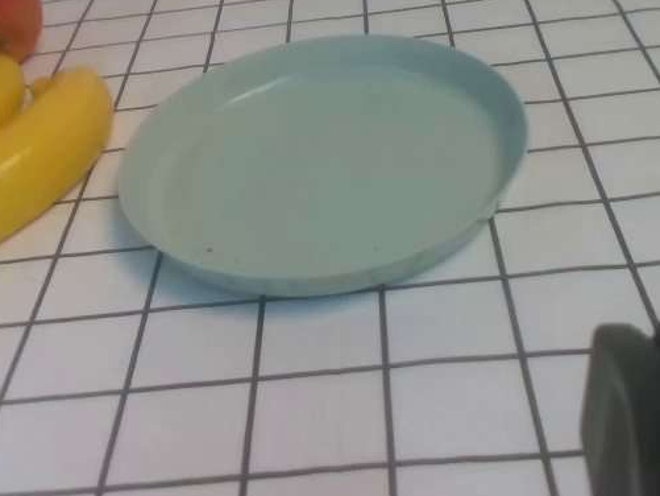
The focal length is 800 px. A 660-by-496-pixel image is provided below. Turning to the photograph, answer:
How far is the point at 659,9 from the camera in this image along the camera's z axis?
470mm

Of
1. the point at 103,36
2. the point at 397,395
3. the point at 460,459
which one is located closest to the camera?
the point at 460,459

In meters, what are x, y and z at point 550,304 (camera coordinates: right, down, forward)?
(0.087, 0.022, 0.315)

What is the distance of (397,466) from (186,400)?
0.282 feet

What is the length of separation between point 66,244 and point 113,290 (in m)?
0.047

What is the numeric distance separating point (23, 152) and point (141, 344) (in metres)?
0.119

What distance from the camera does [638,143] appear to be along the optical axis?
38.3 centimetres

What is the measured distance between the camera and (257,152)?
0.412 m

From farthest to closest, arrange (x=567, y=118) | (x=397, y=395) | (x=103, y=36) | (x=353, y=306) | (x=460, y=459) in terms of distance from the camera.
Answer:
1. (x=103, y=36)
2. (x=567, y=118)
3. (x=353, y=306)
4. (x=397, y=395)
5. (x=460, y=459)

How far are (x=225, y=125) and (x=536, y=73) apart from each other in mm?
173

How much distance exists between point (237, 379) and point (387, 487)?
0.076m

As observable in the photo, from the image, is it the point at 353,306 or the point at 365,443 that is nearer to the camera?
the point at 365,443

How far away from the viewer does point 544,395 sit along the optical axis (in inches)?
11.15

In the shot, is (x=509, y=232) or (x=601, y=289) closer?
(x=601, y=289)

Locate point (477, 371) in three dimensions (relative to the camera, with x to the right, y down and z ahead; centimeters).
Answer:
(5.5, 4.6, 29.6)

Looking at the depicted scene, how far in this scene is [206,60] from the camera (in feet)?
1.648

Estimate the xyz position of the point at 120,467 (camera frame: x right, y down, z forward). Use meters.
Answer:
(-0.074, 0.078, 0.287)

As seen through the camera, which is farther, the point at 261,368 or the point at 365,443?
the point at 261,368

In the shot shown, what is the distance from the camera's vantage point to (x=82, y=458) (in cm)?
29.3

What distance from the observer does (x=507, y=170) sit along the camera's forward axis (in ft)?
1.197

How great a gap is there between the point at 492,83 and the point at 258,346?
18.6cm

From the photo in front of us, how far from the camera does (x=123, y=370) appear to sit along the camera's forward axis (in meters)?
0.322

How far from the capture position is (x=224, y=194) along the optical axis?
389 mm
